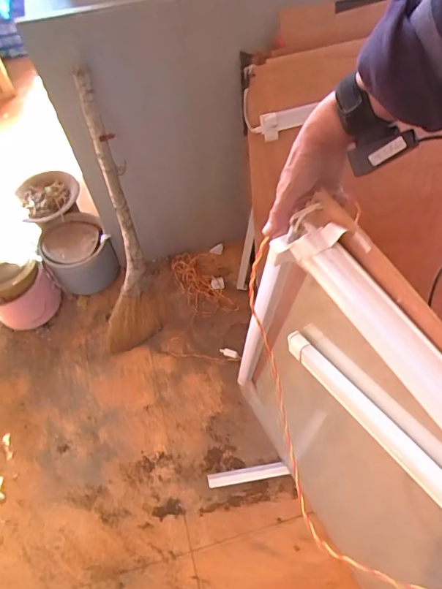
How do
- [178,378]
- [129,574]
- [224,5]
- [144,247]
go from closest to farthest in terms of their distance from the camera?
[224,5] → [129,574] → [178,378] → [144,247]

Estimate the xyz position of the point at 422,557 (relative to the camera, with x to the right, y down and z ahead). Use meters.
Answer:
(0.310, 0.405, 0.643)

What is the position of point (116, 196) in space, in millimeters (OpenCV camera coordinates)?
(-241, -226, 967)

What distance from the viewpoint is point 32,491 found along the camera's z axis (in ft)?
3.526

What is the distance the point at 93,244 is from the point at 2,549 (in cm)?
82.9

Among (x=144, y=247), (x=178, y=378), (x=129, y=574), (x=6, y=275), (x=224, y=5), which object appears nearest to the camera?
(x=224, y=5)

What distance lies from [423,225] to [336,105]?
72.3cm

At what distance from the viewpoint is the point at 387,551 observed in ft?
3.154

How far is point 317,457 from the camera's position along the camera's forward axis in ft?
3.614

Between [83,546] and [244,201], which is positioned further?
[244,201]

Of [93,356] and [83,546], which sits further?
[93,356]

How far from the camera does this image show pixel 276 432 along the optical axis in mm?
1046

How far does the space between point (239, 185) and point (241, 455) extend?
2.779 ft

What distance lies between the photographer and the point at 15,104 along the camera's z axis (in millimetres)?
1746

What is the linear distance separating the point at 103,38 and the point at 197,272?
2.306 feet

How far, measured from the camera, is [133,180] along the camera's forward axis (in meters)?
1.201

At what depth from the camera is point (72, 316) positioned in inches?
51.18

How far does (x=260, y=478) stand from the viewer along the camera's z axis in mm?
1070

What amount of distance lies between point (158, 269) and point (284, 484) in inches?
28.38

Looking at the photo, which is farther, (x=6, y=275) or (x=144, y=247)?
(x=144, y=247)

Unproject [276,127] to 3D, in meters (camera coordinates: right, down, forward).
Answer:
(0.117, -0.349, 0.874)

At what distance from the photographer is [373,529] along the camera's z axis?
996 millimetres

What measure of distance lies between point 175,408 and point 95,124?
0.746 m
